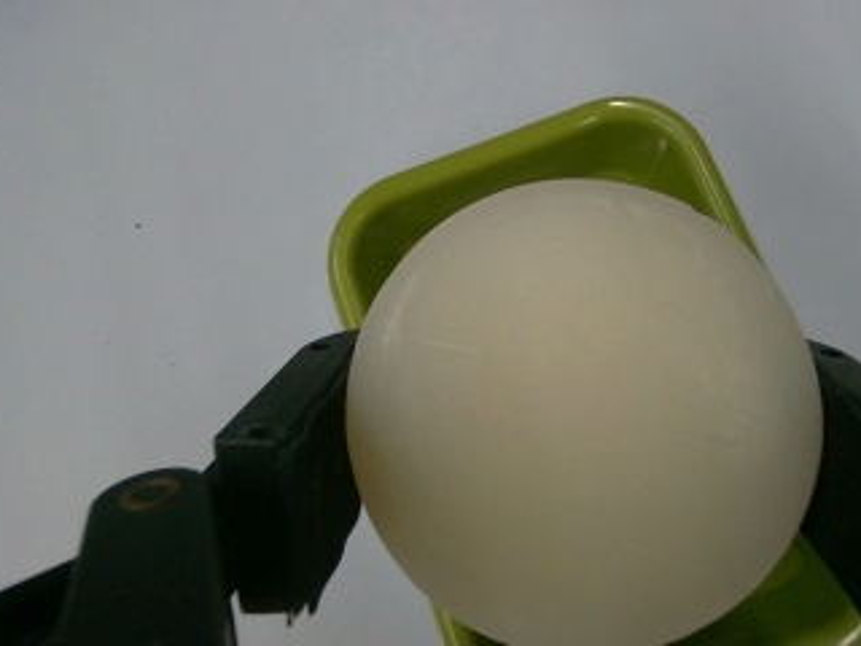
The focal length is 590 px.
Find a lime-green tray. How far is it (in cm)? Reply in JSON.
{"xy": [620, 141], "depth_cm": 14.1}
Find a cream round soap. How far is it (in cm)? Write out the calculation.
Location: (585, 405)
Edges: (348, 413), (819, 413)
Apparent span = 819 - 348 = 471 px
Real span ≈ 6.2 cm
Depth = focal length · real span / apparent span = 590 · 6.2 / 471 = 7.8 cm
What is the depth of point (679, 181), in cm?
13.6
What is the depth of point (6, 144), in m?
0.189
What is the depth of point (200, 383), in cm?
16.7
